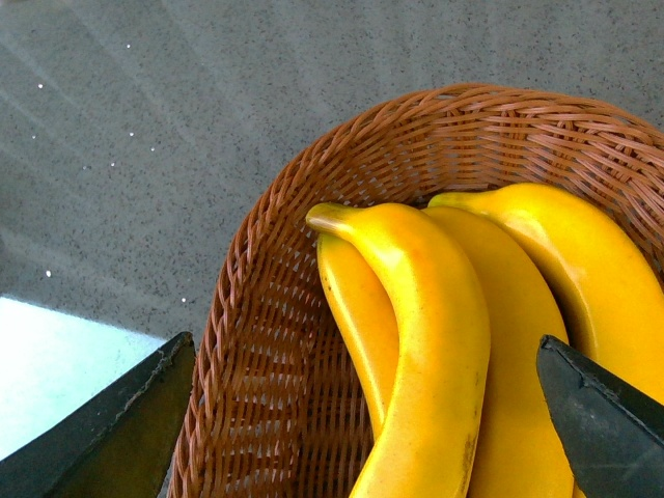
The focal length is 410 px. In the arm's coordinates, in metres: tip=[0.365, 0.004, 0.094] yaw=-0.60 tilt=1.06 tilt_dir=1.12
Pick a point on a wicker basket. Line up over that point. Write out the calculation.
Wicker basket: pixel (275, 425)
Going straight down, the gripper lands at: (390, 393)
Offset right in the picture ~ -0.066 m
Offset up in the picture ~ -0.003 m
Picture right, in the arm's axes = (cos(yaw), sin(yaw)) = (cos(-0.60), sin(-0.60)) = (0.825, -0.565)
Picture up, in the arm's axes = (-sin(yaw), cos(yaw)) = (0.565, 0.825)
Move = offset right * picture right + offset up * picture up = -0.066 * (0.825, -0.565) + (-0.003) * (0.565, 0.825) = (-0.056, 0.035) m
New position = tip + move = (0.365, 0.004) + (-0.056, 0.035) = (0.309, 0.039) m
Distance to move = sqrt((-0.056)**2 + 0.035**2) = 0.066 m
Lined up already (within 0.02 m)? 0.066 >= 0.02, so no
